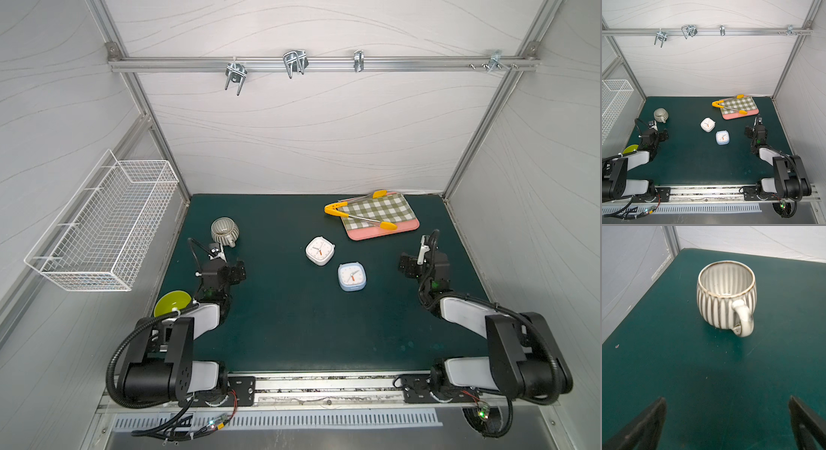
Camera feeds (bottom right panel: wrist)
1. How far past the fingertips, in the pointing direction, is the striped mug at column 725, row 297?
4.2 in
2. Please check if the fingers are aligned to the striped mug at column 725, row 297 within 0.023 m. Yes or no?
No
